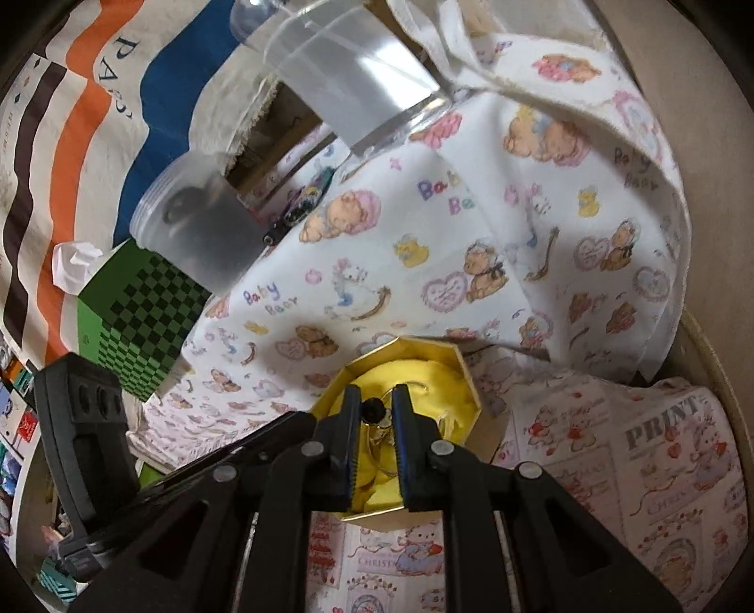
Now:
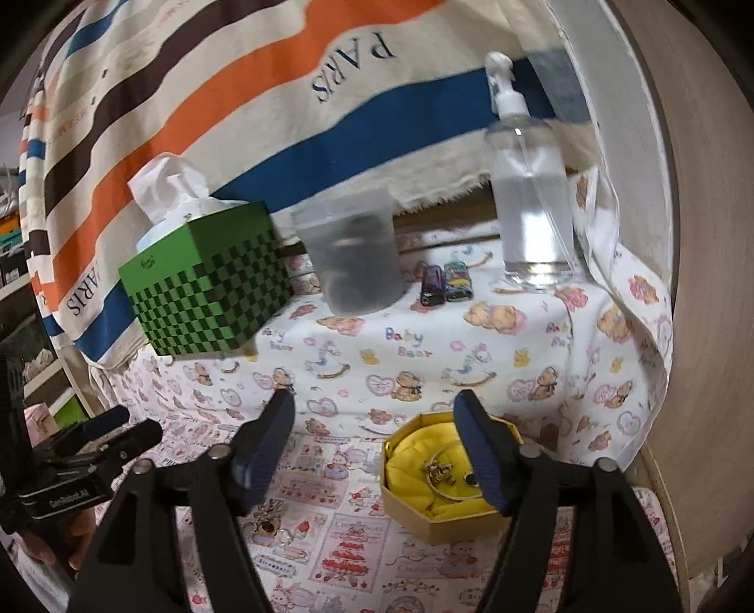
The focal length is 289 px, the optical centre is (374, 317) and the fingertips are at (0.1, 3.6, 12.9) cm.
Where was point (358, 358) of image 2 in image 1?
[250, 333]
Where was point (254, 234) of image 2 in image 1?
[146, 261]
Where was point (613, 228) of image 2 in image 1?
[456, 12]
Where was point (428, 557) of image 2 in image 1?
[383, 547]
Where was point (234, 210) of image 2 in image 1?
[117, 254]
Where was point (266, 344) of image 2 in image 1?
[190, 354]
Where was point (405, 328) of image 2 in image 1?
[256, 285]
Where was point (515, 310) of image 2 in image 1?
[354, 194]
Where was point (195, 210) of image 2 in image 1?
[87, 276]
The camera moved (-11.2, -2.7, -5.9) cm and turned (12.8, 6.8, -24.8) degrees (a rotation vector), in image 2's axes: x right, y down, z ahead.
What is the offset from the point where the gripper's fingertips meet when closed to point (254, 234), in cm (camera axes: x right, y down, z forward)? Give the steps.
Match in image 1: (146, 261)
Lens distortion: too large to triangulate
Depth: about 29.5 cm
Right of the camera: about -13.5 cm
Down from the camera: about -9.4 cm
From the fingertips = (right, down, depth) - fingertips = (-13.5, -9.4, 29.5) - (0.1, 3.6, 12.9) = (-13.6, -13.0, 16.6) cm
Between the fingers? no
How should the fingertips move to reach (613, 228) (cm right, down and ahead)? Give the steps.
Match in image 1: (456, 12)
Lens distortion: too large to triangulate
Depth: about 16.3 cm
Right of the camera: about 19.1 cm
Down from the camera: about -7.1 cm
From the fingertips = (right, down, depth) - fingertips = (19.1, -7.1, 16.3) - (0.1, 3.6, 12.9) = (19.0, -10.7, 3.4) cm
Between the fingers? no
